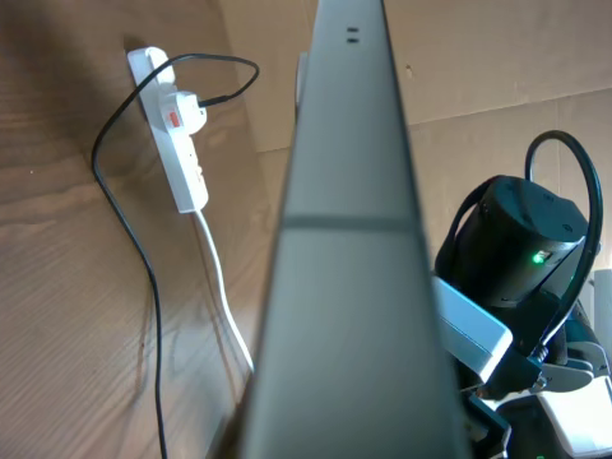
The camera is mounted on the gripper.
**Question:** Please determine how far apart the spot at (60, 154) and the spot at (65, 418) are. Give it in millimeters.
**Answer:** approx. 217 mm

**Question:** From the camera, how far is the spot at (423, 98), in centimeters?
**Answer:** approx. 85 cm

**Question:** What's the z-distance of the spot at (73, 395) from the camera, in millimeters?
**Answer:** approx. 340 mm

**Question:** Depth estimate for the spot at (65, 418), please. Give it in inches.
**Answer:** approx. 13 in

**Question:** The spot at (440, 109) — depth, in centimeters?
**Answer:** approx. 85 cm

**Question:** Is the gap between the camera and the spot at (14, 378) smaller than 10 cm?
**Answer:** nope

